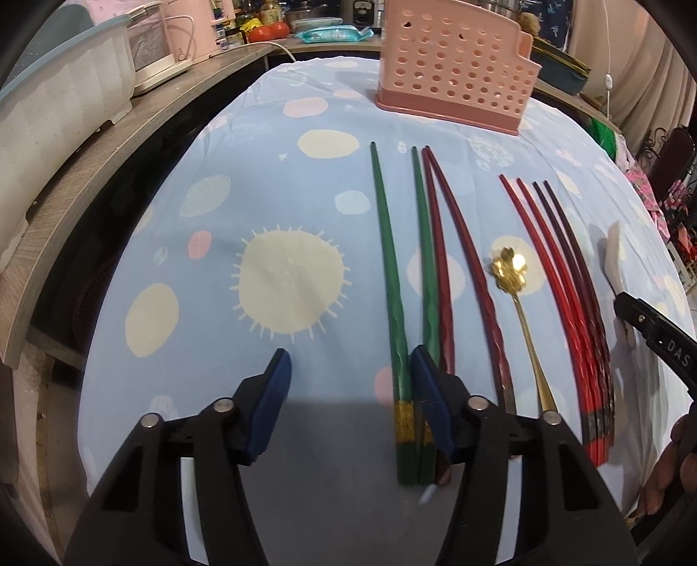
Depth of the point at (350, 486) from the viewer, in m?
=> About 0.093 m.
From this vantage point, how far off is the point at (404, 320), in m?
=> About 0.134 m.
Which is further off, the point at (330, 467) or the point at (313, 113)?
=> The point at (313, 113).
